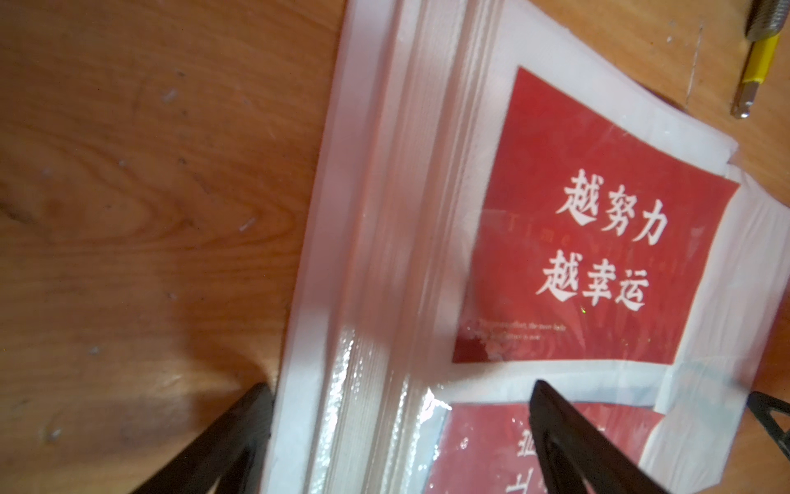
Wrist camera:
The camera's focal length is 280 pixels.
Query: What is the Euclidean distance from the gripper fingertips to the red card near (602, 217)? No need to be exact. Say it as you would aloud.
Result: eleven centimetres
